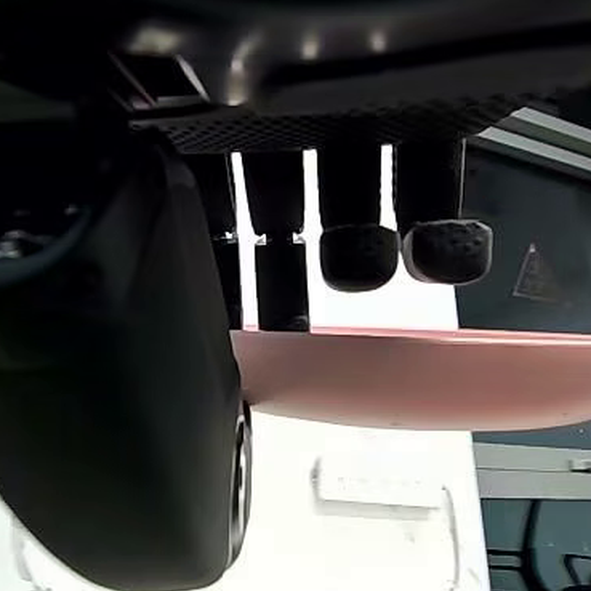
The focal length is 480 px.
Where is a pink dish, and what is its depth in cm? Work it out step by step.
Pixel: (365, 377)
Edge pixels: (450, 428), (451, 332)
Apparent span = sqrt((451 - 450)^2 + (428 - 332)^2) = 96 px
Real span ≈ 2.2 cm
Distance from the camera = focal length * real span / apparent span = 480 * 2.2 / 96 = 11.0 cm
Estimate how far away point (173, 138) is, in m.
0.09
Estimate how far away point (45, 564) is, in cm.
52.2
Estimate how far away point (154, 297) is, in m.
0.06
